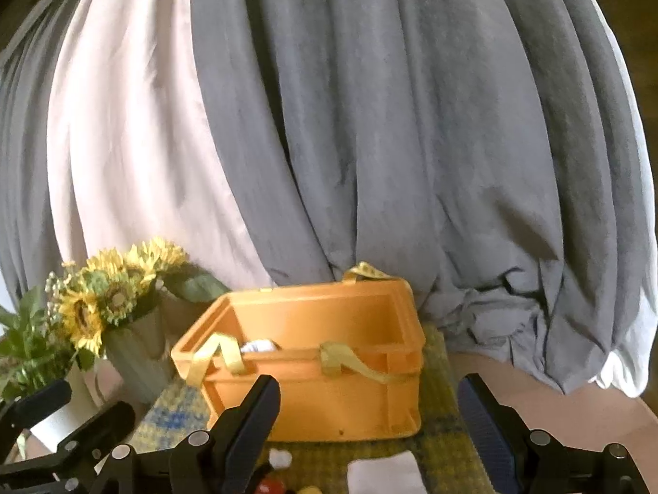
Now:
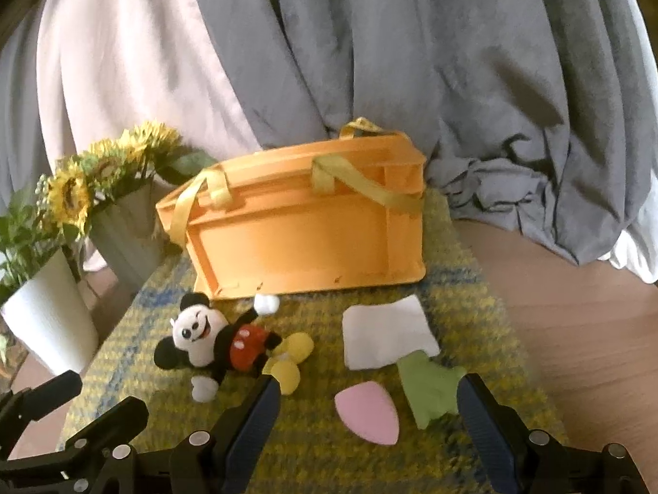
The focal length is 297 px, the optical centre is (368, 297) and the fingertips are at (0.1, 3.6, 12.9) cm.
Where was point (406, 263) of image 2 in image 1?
[403, 418]
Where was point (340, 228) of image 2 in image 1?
[345, 395]
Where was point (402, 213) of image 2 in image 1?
[402, 381]
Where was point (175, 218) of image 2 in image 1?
[191, 372]
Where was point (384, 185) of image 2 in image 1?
[386, 369]
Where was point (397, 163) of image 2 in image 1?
[398, 348]
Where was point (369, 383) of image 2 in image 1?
out of view
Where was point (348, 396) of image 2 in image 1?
out of view
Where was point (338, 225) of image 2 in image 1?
[343, 393]
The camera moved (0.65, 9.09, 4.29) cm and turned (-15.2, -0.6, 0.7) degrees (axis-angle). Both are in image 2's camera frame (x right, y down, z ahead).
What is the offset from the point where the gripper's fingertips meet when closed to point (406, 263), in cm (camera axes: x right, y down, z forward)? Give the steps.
Same point in image 1: (403, 418)
Lens distortion: too large to triangulate
Depth by eye ≈ 32.1 cm
Right of the camera = (x - centre x) · depth / focal length = (406 - 368) · 32.1 / 297 = 4.1 cm
Down from the camera = (y - centre y) · depth / focal length = (263 - 297) · 32.1 / 297 = -3.7 cm
Offset = (right, down, depth) - fingertips = (4.1, -3.7, 32.1) - (0.1, 3.6, 12.9) = (4.0, -7.3, 19.2) cm
Between the fingers? no
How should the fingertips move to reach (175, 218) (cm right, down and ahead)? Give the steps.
Same point in image 1: (191, 372)
Lens distortion: too large to triangulate
Depth by eye ≈ 25.2 cm
Right of the camera ≈ -19.9 cm
Down from the camera ≈ -8.2 cm
Offset = (right, down, depth) - fingertips = (-19.9, -8.2, 25.2) - (0.1, 3.6, 12.9) = (-20.0, -11.8, 12.3) cm
Between the fingers? no
